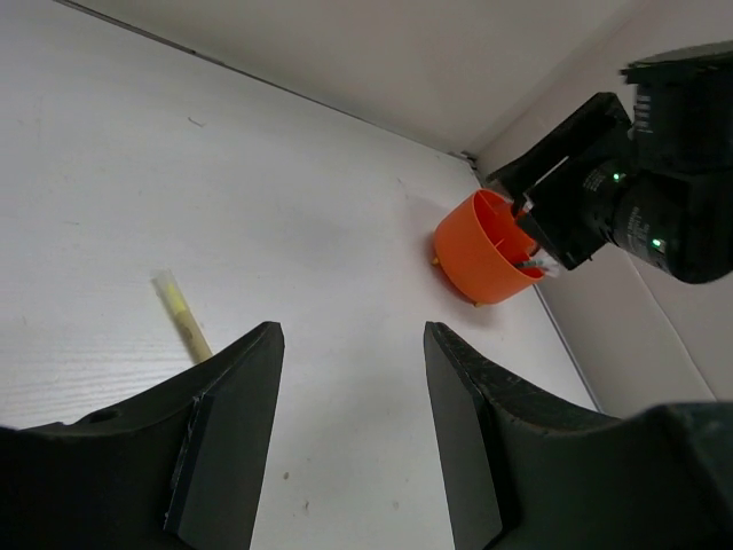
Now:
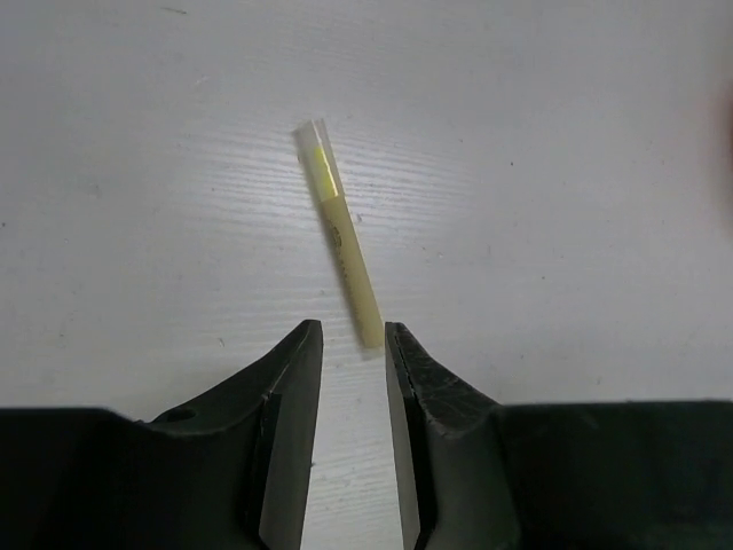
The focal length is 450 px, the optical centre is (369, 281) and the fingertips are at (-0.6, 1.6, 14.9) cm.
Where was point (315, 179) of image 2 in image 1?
[169, 303]
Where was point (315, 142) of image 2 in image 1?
[167, 282]
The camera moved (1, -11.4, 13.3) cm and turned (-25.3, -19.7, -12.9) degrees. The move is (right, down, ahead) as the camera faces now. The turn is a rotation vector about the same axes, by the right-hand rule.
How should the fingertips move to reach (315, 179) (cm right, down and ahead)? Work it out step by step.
Match in image 1: (169, 303)
Lens distortion: small
With the camera's turn undone = (169, 303) rotated by (25.3, 19.7, 12.9) degrees = (349, 72)
Shift in y = 72 − 179 = -107 px
Pixels from centre = 72 − 281 = -209 px
Depth = (focal length × move down − pixels from centre × move ahead) ÷ shift = (450 × (-11.4) − (-209) × 13.3) ÷ (-107) = (-5130 − (-2779.7)) ÷ (-107) = -2350.3 ÷ (-107) = 22.0 cm
Right of the camera = (x − centre x) × depth ÷ focal length = (315 − 369) × 22.0 ÷ 450 = -2.6 cm
Down from the camera = (y − centre y) × depth ÷ focal length = (179 − 281) × 22.0 ÷ 450 = -5.0 cm
Offset = (right, down, depth) − fingertips = (-2.6, -5.0, 22.0) − (-0.6, 1.6, 14.9) = (-2.0, -6.6, 7.1) cm
If I closed now, would that point be between the fingertips? no
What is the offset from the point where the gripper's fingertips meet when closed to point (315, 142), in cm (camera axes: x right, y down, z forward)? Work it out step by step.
Match in image 1: (167, 282)
Lens distortion: small
With the camera's turn undone = (167, 282) rotated by (25.3, 19.7, 12.9) degrees = (350, 48)
Shift in y = 48 − 142 = -94 px
Pixels from centre = 48 − 281 = -233 px
Depth = (focal length × move down − pixels from centre × move ahead) ÷ shift = (450 × (-11.4) − (-233) × 13.3) ÷ (-94) = (-5130 − (-3098.9)) ÷ (-94) = -2031.1 ÷ (-94) = 21.6 cm
Right of the camera = (x − centre x) × depth ÷ focal length = (315 − 369) × 21.6 ÷ 450 = -2.6 cm
Down from the camera = (y − centre y) × depth ÷ focal length = (142 − 281) × 21.6 ÷ 450 = -6.7 cm
Offset = (right, down, depth) − fingertips = (-2.6, -6.7, 21.6) − (-0.6, 1.6, 14.9) = (-2.0, -8.3, 6.7) cm
If I closed now, would that point be between the fingertips? no
